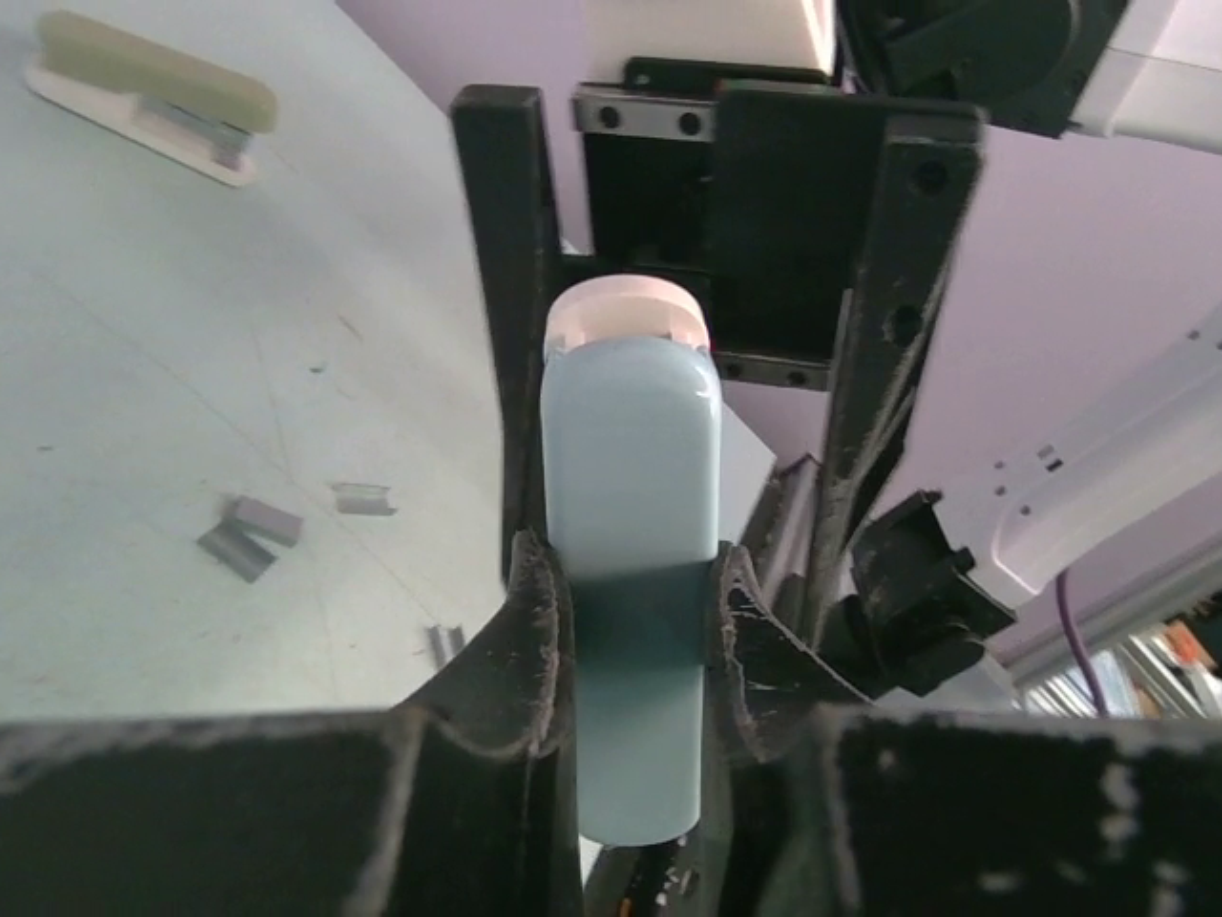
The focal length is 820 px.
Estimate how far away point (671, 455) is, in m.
0.122
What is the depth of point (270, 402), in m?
0.380
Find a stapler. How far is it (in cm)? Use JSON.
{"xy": [186, 106], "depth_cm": 42.3}
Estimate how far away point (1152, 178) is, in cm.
63.1
